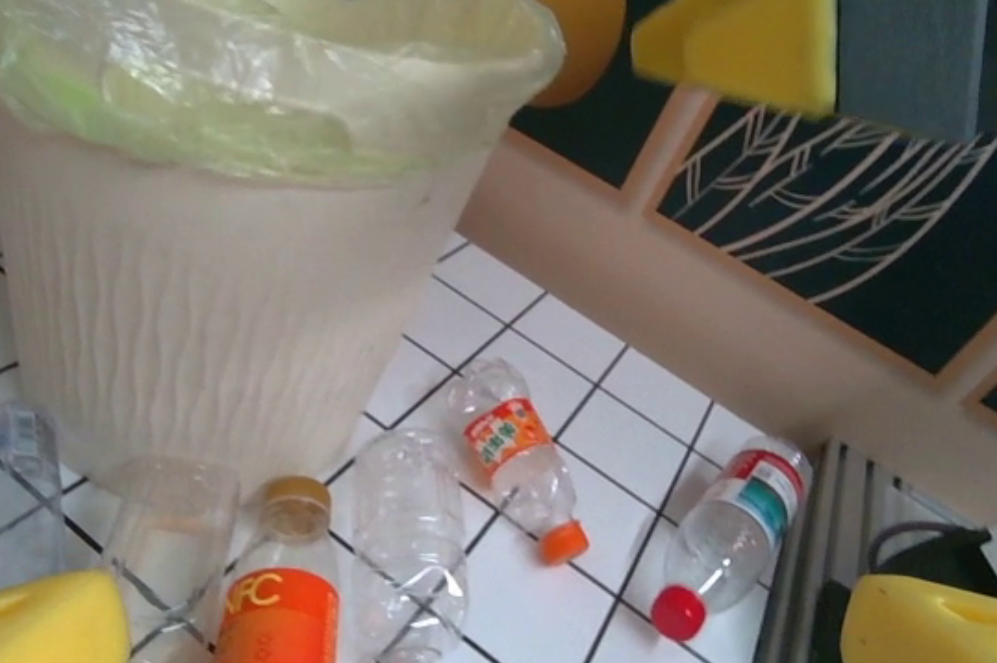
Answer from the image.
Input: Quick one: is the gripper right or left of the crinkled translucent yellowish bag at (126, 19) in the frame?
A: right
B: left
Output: A: right
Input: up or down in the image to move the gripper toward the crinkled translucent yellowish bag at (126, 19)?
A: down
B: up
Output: B: up
